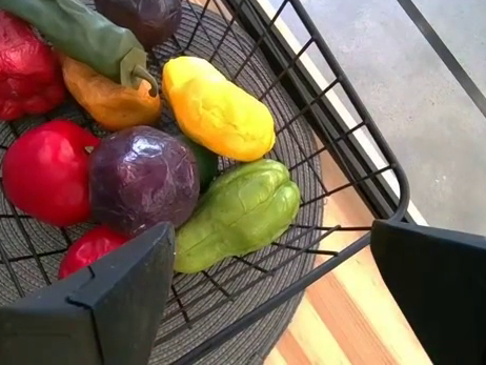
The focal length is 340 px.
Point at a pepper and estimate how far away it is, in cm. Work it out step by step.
Pixel: (102, 44)
Endpoints: (63, 51), (90, 9)
Size in the image = sqrt((90 - 63)^2 + (51 - 9)^2) = 50 px
True size: about 3.2 cm
Depth = focal length * true size / size in the image = 340 * 3.2 / 50 = 21.8 cm
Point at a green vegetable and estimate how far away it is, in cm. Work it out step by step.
Pixel: (244, 214)
Endpoints: (213, 183), (247, 251)
Size in the image = sqrt((247 - 213)^2 + (251 - 183)^2) = 76 px
True size: about 5.2 cm
Depth = focal length * true size / size in the image = 340 * 5.2 / 76 = 23.3 cm
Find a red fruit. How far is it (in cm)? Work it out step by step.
Pixel: (45, 159)
Endpoints: (42, 220), (53, 121)
Size in the image = sqrt((53 - 42)^2 + (220 - 121)^2) = 100 px
True size: about 6.4 cm
Depth = focal length * true size / size in the image = 340 * 6.4 / 100 = 21.8 cm
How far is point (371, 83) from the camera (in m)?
1.387
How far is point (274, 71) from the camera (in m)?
0.334
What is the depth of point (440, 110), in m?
1.441
